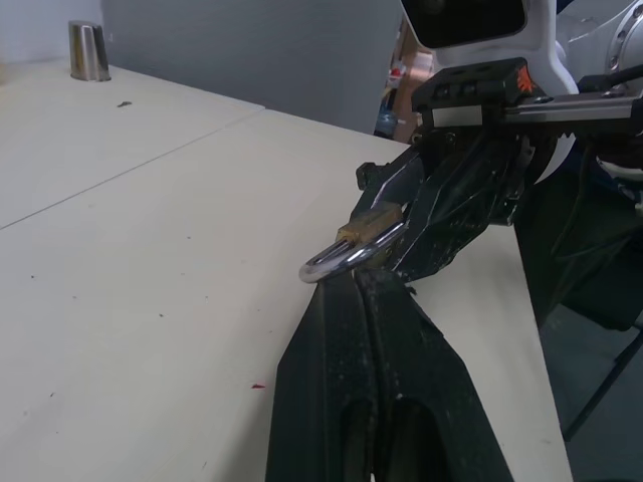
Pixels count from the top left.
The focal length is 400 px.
<question>Depth reading at the spot at pixel <215, 319> in inches?</question>
<answer>The spot at pixel <215, 319> sits about 9.4 inches away.</answer>
<question>From where this photo was taken, how far away is the spot at pixel <366, 370> in inches?</question>
<answer>Roughly 2.5 inches.</answer>
<question>Estimate how far the spot at pixel <366, 370> lies from the spot at pixel <460, 16> in the physical scene. (in inches)</question>
<answer>Around 4.9 inches, point to point.</answer>
<question>Depth estimate for the spot at pixel <460, 16>, please. (in inches)</question>
<answer>About 5.2 inches.</answer>
<question>Let me know the depth of the spot at pixel <533, 113>. (in inches)</question>
<answer>It's about 5.2 inches away.</answer>
<question>Which has the larger distance to the camera, the spot at pixel <374, 262> or the spot at pixel <172, 449>?</question>
<answer>The spot at pixel <172, 449> is the more distant one.</answer>
<question>How far is the spot at pixel <375, 466> from where the picture was taken in inches?</question>
<answer>It's roughly 2.5 inches from the lens.</answer>
